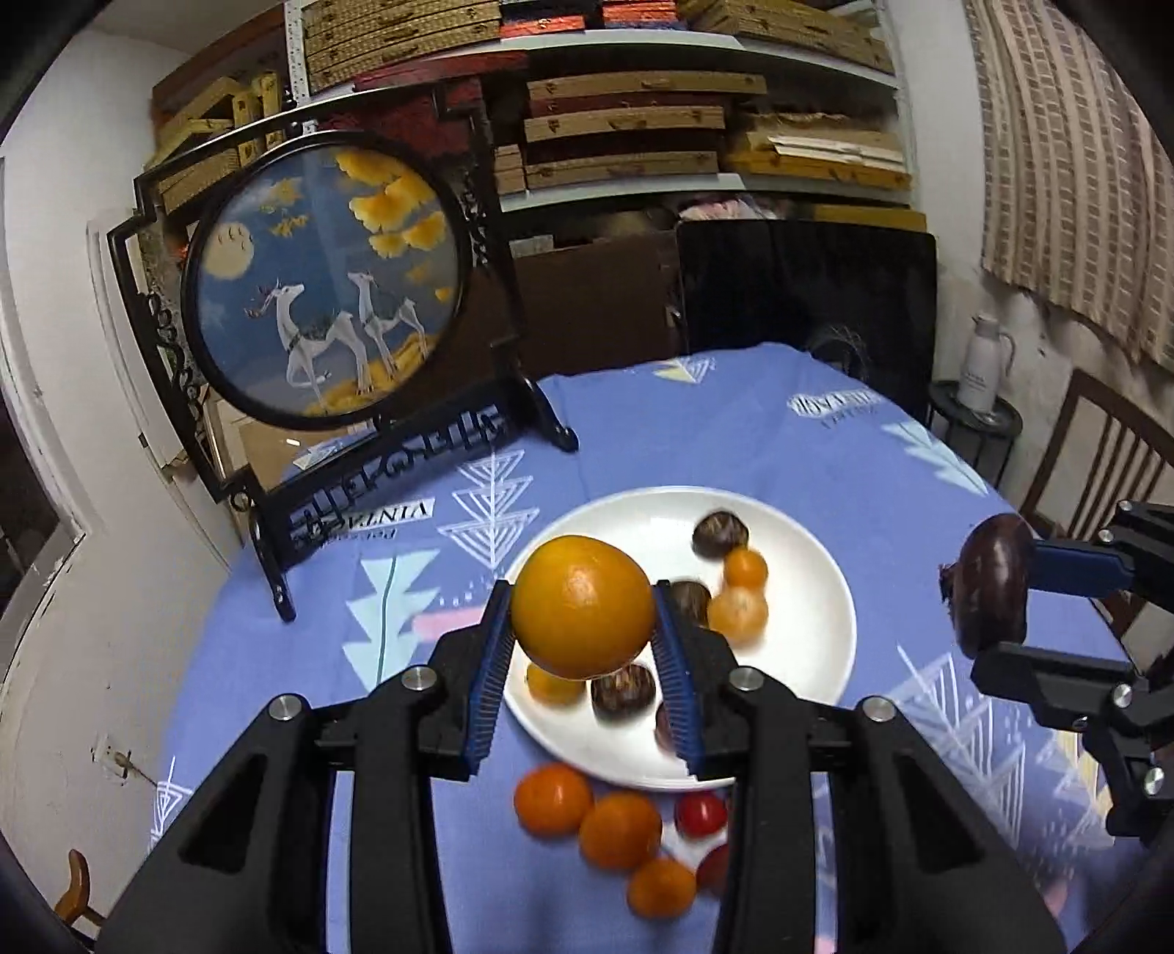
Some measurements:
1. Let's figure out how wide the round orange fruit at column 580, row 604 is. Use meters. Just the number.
0.035
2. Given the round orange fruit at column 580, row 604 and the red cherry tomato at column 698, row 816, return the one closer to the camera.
round orange fruit
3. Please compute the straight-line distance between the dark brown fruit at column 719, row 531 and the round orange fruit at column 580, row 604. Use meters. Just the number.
0.275
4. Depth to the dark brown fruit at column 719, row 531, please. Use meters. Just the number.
0.349
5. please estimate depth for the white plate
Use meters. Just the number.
0.275
